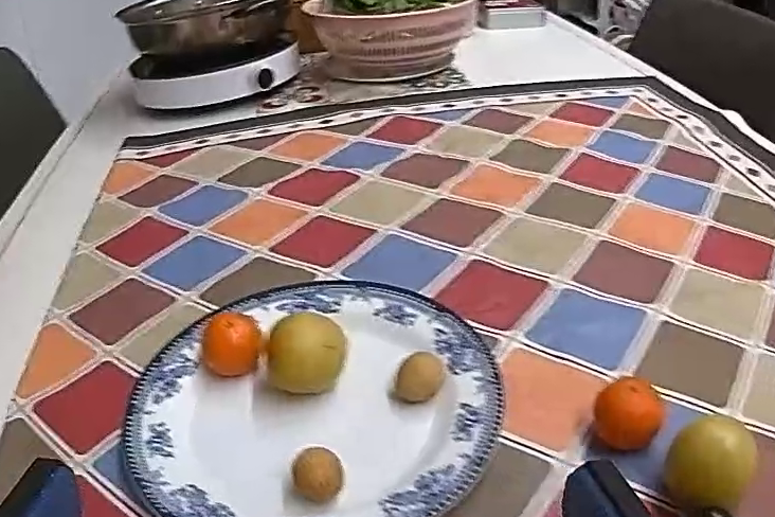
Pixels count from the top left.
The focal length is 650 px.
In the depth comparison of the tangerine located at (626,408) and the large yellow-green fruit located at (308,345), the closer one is the tangerine.
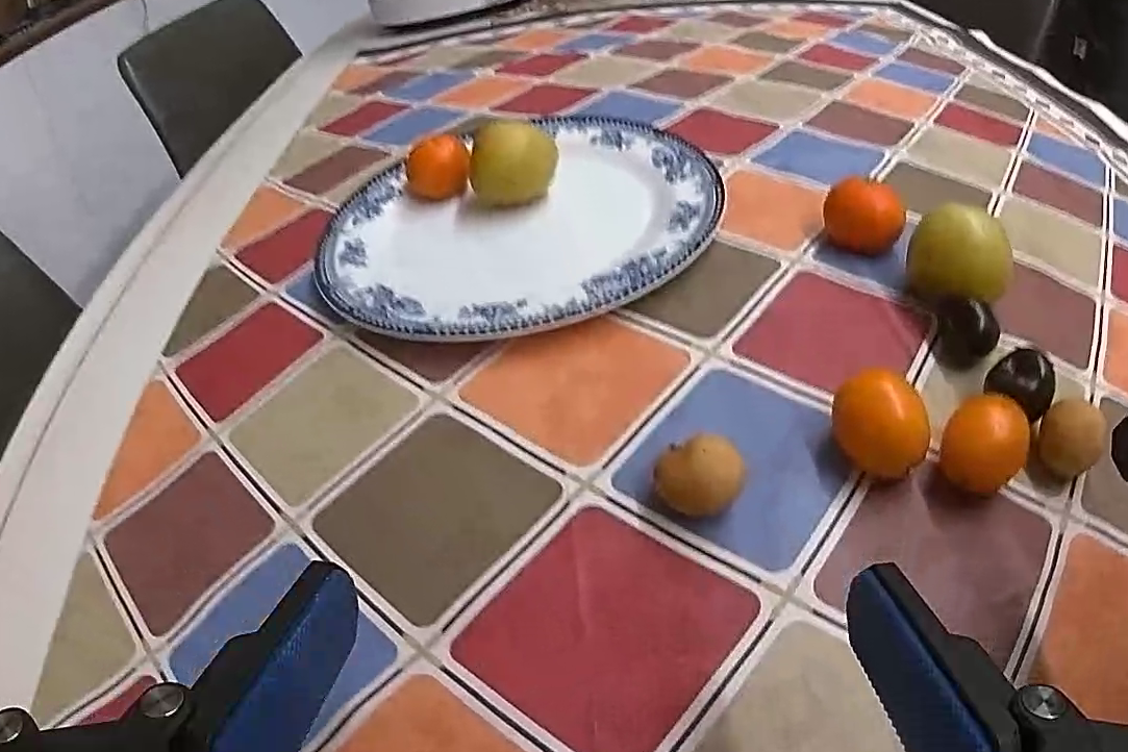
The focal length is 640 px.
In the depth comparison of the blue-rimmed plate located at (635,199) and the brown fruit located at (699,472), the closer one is the brown fruit.
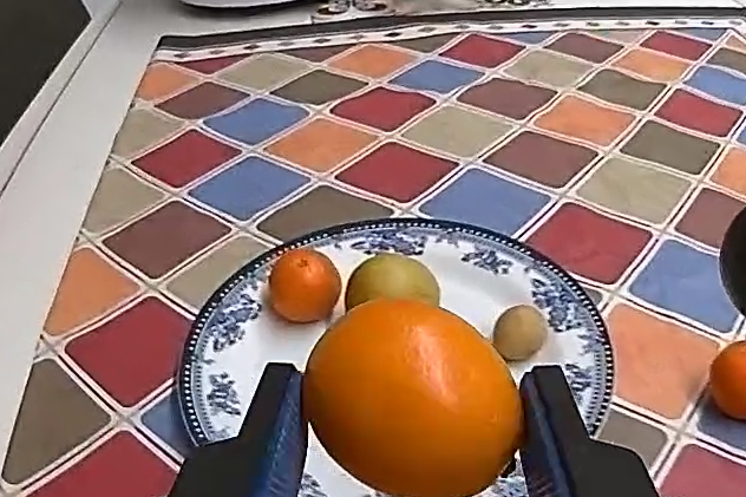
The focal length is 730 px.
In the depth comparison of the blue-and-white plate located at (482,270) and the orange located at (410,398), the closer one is the orange.
